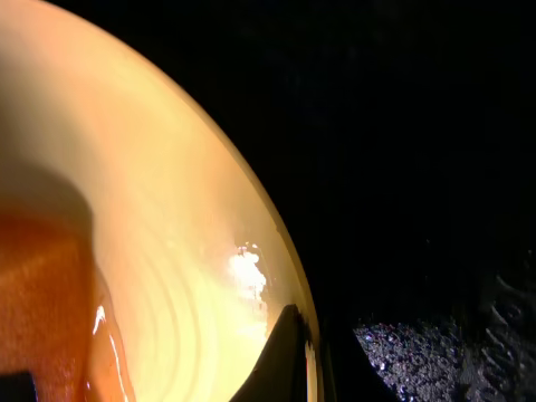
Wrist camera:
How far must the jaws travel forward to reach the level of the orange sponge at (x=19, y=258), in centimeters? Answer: Roughly 2.0 cm ahead of the tips.
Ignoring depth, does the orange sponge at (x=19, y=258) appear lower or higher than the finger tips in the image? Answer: In the image, the orange sponge at (x=19, y=258) appears higher than the finger tips.
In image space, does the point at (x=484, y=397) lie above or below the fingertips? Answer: In the photo, the point at (x=484, y=397) is below the fingertips.
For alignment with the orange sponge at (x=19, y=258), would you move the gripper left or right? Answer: Should be left.
